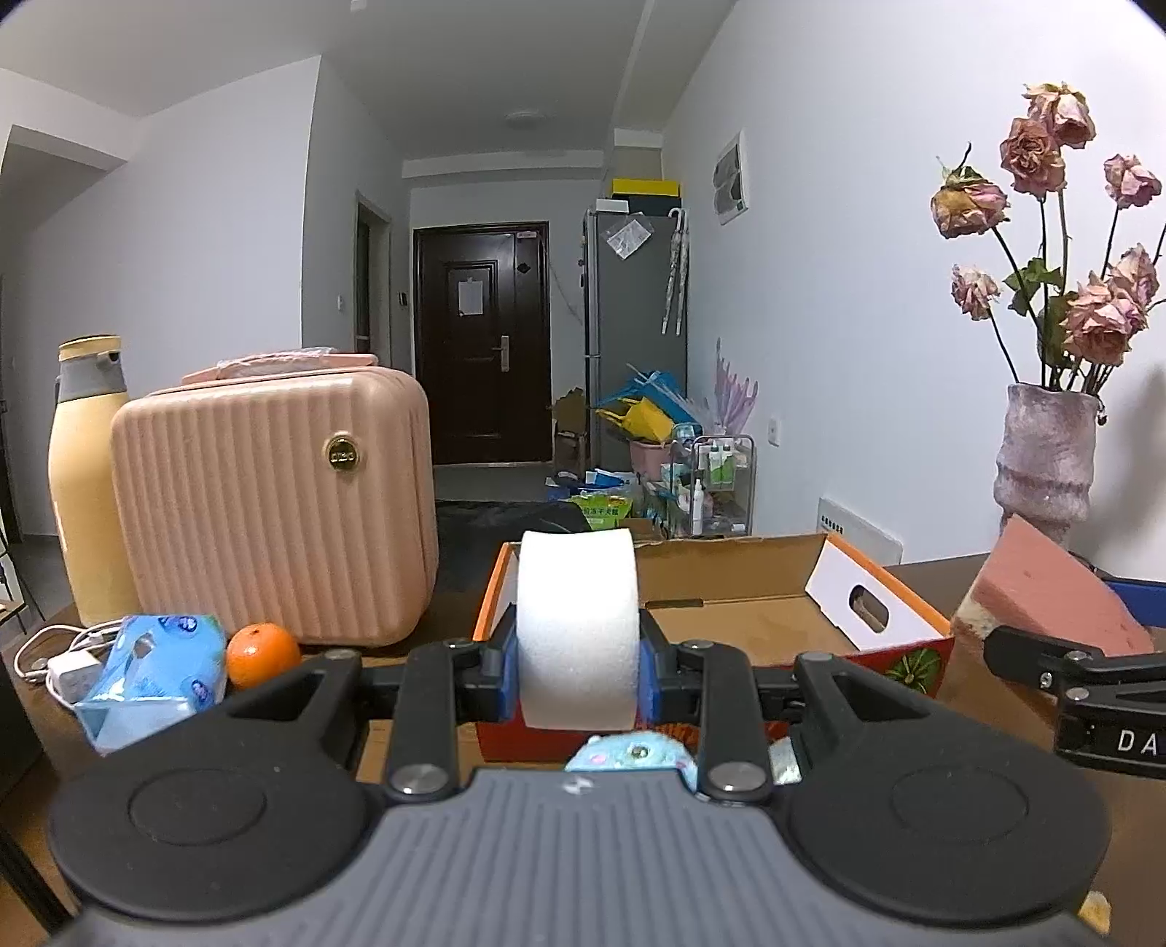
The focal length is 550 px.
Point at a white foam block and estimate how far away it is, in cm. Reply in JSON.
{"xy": [576, 583], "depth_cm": 13.0}
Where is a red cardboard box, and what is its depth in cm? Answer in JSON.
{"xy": [787, 596], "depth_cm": 53.3}
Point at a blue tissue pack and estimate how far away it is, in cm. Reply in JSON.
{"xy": [164, 672], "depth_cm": 27.8}
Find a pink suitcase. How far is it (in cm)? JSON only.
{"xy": [277, 497], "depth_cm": 38.6}
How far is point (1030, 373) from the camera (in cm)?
65.7
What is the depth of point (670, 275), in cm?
285.9
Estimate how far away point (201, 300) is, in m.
2.213
